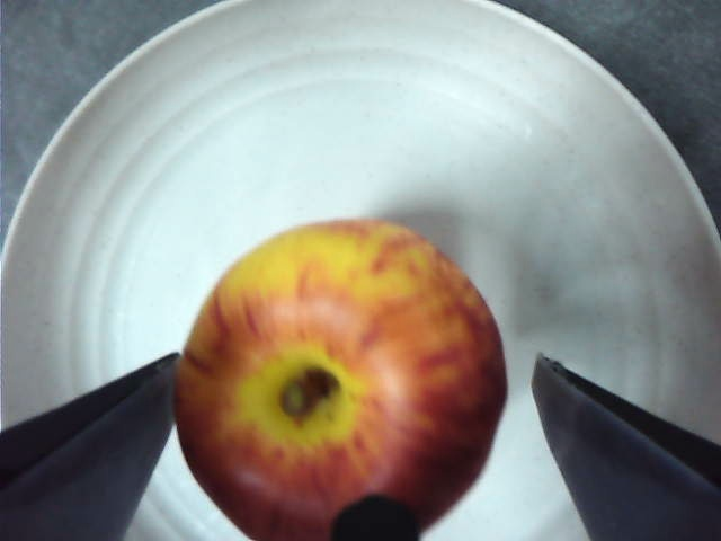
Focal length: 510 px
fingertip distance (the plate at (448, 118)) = 3 inches
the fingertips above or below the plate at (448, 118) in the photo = below
